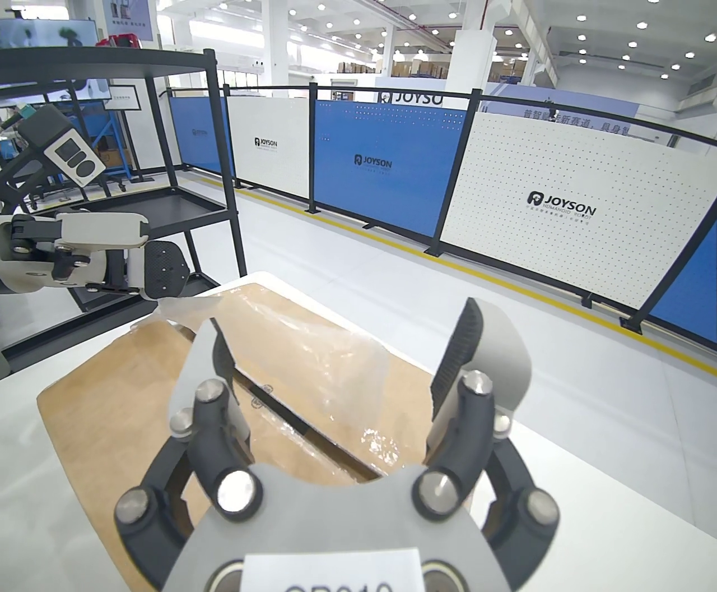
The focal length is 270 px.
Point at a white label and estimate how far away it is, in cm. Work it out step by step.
Pixel: (369, 570)
Opposite edges: (243, 570), (420, 570)
Size in the image = 420 - 243 = 177 px
True size ≈ 3.1 cm
Distance from the camera = focal length · true size / size in the image = 270 · 3.1 / 177 = 4.7 cm
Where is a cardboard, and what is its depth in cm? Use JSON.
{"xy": [105, 414], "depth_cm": 19.3}
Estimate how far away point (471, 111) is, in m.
1.825
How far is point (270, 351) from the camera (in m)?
0.252
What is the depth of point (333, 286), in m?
1.837
